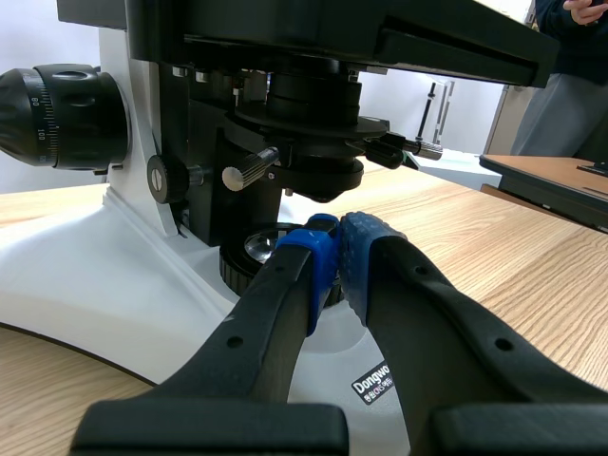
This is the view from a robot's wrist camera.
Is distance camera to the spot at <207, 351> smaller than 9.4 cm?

yes

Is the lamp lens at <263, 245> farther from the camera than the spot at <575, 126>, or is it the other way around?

the spot at <575, 126>

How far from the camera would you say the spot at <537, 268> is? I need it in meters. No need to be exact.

0.39 m

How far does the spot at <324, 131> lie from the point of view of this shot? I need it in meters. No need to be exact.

0.13 m

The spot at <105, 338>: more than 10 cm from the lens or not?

yes

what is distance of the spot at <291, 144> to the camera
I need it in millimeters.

134 mm

